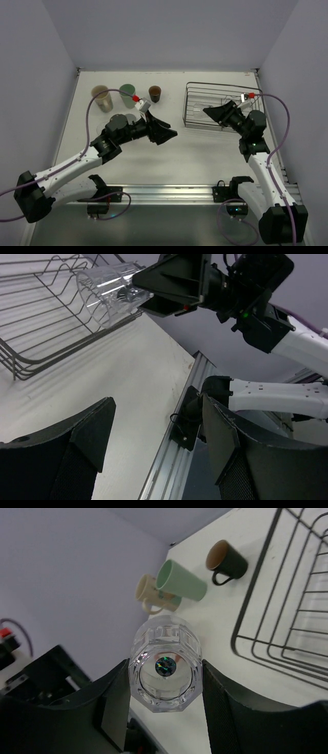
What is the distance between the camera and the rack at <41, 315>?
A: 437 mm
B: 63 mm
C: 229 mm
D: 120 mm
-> A
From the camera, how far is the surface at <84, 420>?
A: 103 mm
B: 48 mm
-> A
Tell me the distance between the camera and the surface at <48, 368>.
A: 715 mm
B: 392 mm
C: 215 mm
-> B
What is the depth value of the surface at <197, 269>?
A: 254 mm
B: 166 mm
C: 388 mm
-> A
